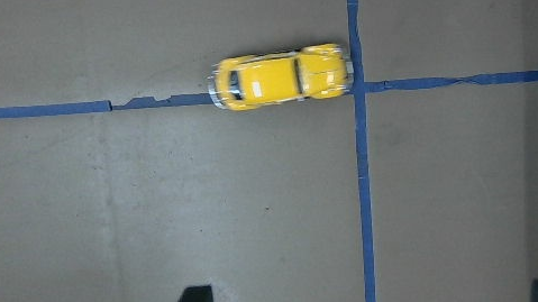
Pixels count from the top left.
- Whats the length of the yellow beetle car @ column 246, row 83
- 13 cm
- What's the minimum gripper opening that fits around the yellow beetle car @ column 246, row 83?
- 4 cm
